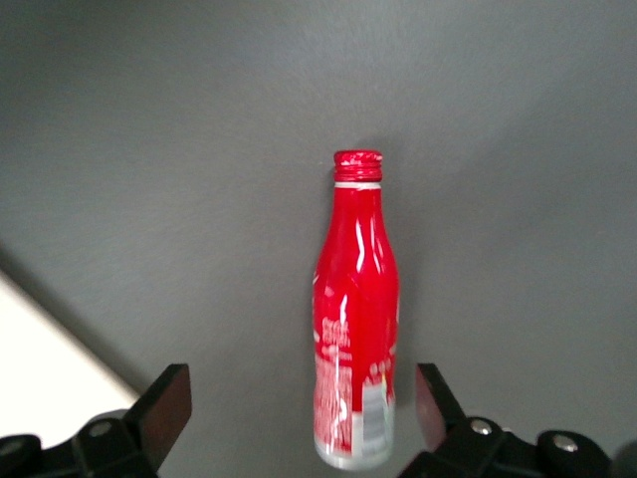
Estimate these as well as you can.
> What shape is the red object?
It is a rounded shape with a wide body that tapers to a narrow neck.
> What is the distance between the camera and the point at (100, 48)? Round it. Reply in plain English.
Roughly 23 cm.
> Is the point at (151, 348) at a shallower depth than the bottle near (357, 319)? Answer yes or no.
no
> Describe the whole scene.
A red bottle with white printing and a barcode is in front of a plain grey surface. The two dark jaws of a gripper reach in from the bottom left and bottom right, on either side of the bottle. A bright white area shows in the lower left corner.
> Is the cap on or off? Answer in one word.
On
